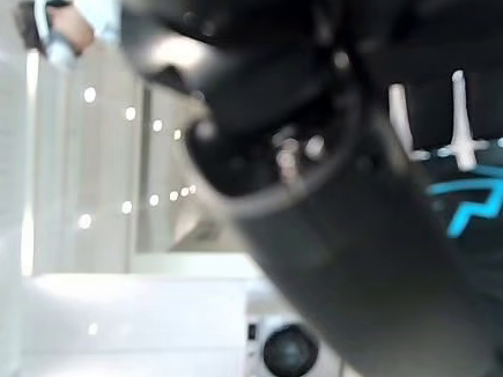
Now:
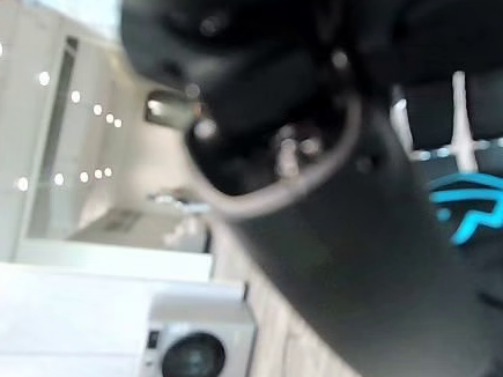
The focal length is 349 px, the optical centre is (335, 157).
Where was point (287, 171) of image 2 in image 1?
moved
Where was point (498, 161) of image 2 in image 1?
moved
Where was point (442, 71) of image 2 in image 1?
on the gripper
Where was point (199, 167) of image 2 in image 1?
on the gripper
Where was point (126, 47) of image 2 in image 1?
on the gripper
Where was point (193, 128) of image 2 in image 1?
on the gripper
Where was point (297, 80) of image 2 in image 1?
on the gripper
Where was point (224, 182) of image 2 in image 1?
on the gripper
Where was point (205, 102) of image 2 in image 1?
on the gripper
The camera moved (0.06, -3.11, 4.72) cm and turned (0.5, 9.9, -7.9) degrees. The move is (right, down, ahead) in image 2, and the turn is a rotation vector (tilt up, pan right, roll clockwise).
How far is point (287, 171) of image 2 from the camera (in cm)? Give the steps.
Same point in image 1: it moved, so can't triangulate
Depth ≈ 6.6 cm
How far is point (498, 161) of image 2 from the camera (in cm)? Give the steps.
Same point in image 1: it moved, so can't triangulate
Depth ≈ 14.3 cm
